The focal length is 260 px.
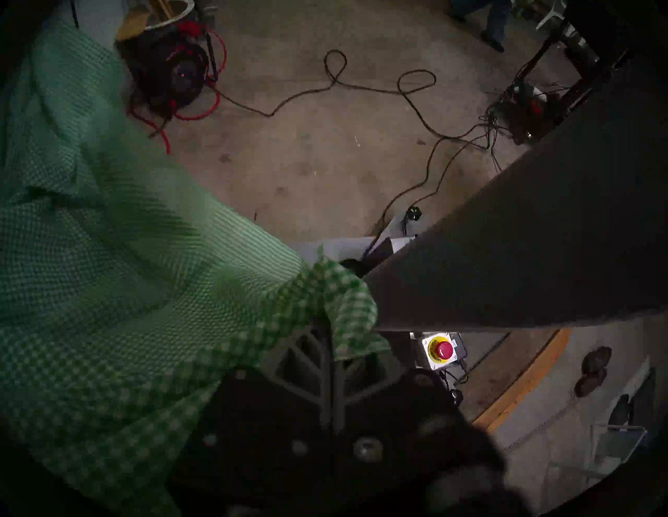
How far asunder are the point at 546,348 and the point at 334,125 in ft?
4.657

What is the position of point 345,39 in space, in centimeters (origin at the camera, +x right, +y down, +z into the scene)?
(7.9, -135.3, 140.1)

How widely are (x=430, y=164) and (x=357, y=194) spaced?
17.50 inches

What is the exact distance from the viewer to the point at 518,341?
99.6 centimetres

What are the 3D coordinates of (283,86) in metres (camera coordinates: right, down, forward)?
(-0.250, -0.879, 1.220)

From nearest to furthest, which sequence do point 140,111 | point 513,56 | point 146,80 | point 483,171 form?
point 146,80 → point 140,111 → point 483,171 → point 513,56

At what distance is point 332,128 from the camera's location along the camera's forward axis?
1200 millimetres

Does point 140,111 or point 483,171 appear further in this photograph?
point 483,171

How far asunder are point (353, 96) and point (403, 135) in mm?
340

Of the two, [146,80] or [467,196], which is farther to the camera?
[467,196]

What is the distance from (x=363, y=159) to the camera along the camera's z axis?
3.872 feet

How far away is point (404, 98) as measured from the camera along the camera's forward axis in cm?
133.8

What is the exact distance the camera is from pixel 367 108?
4.163 feet

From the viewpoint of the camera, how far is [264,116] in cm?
115.3

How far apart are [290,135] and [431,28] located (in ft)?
5.278

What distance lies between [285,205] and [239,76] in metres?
0.788

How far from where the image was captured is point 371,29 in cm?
148.2

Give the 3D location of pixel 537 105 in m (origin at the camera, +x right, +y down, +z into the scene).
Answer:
(1.312, -0.970, 1.343)

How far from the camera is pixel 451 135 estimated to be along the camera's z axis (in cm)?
132.4

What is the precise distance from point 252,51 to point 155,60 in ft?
1.966

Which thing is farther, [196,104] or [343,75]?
[343,75]

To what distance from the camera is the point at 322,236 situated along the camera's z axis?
1.041 metres

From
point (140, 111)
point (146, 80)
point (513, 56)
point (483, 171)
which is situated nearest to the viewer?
point (146, 80)
